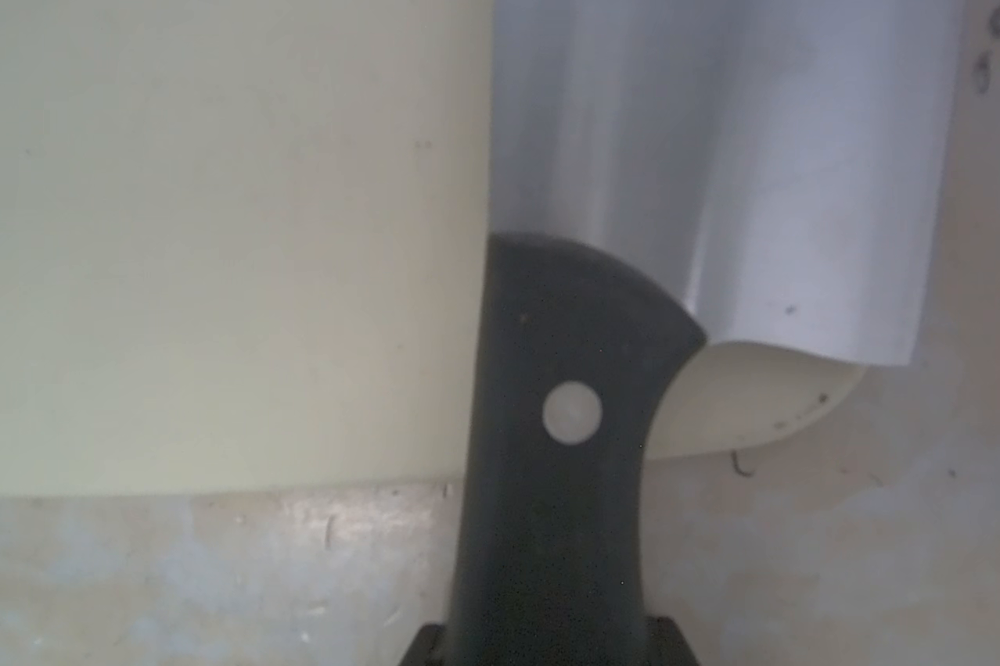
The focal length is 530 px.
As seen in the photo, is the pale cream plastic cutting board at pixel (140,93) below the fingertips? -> No.
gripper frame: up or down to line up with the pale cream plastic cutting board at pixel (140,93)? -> It's up in the gripper's frame.
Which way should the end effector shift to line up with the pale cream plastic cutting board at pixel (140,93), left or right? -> My answer: left.
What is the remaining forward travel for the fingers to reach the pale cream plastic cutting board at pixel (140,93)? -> 27 mm forward.
